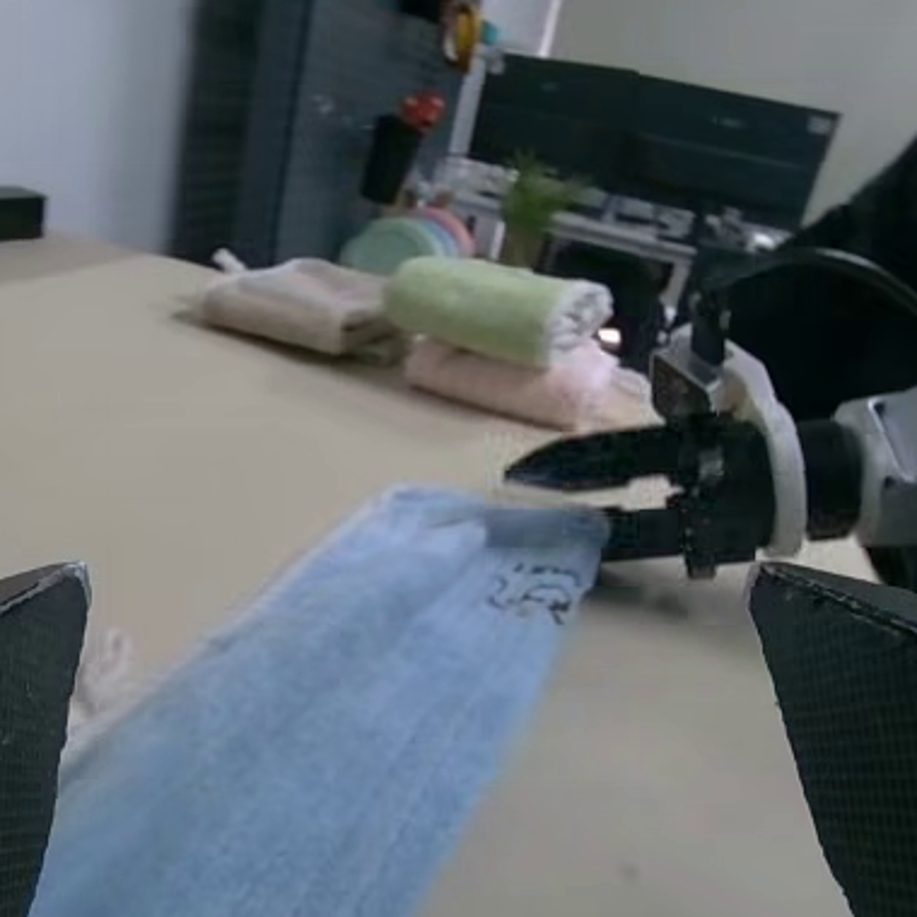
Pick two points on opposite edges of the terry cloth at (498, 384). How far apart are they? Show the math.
Physical span ~ 13.7 cm
Endpoints: (408, 382), (608, 388)
Span in the image = sqrt((608 - 408)**2 + (388 - 382)**2) = 200 px
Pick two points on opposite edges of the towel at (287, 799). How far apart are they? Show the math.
Physical span ~ 8.5 cm
Endpoints: (132, 712), (431, 880)
Span in the image = sqrt((431 - 132)**2 + (880 - 712)**2) = 343 px
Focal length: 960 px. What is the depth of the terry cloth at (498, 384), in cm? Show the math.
Depth = focal length * physical span / span in the image = 960 * 13.7 / 200 = 65.8 cm
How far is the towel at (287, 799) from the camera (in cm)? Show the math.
Depth = focal length * physical span / span in the image = 960 * 8.5 / 343 = 23.8 cm
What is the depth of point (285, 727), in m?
0.26
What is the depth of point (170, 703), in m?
0.25
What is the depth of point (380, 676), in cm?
29.5
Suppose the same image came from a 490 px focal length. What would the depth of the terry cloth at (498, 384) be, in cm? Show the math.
Depth = focal length * physical span / span in the image = 490 * 13.7 / 200 = 33.6 cm
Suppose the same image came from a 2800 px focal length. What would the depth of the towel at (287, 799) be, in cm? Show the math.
Depth = focal length * physical span / span in the image = 2800 * 8.5 / 343 = 69.4 cm
